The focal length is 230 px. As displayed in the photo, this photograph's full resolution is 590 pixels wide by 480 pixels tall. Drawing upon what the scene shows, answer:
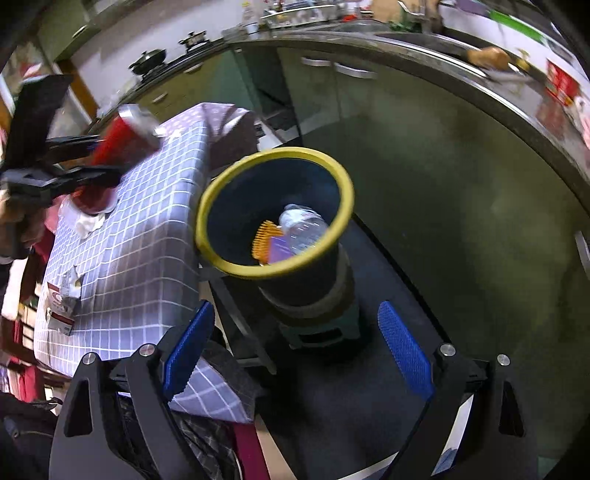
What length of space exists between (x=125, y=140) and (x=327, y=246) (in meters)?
0.225

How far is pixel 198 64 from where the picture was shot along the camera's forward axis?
112.8cm

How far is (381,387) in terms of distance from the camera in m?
0.648

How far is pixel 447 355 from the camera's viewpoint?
0.061 meters

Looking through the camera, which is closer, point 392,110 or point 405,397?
point 392,110

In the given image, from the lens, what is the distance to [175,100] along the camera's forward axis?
4.140ft

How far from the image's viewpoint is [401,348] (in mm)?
80

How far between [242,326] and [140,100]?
65.34 inches

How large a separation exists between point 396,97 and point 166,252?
18.89 inches

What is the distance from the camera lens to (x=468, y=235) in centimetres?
36.6

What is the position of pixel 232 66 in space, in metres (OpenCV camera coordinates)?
(-0.444, -1.278, 1.245)

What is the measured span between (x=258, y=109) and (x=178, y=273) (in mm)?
1657

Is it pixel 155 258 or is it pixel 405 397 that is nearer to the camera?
pixel 155 258

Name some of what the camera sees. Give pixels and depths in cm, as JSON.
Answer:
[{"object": "can", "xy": [122, 136], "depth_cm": 13.1}, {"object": "plastic bottle", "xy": [304, 227], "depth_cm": 31.3}, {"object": "bin", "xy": [273, 273], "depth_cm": 24.7}]

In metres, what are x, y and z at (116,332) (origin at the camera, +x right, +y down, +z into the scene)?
(-0.216, 0.109, 0.199)

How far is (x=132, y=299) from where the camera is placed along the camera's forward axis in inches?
8.57

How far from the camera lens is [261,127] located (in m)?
1.690

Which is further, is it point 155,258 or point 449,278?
point 449,278
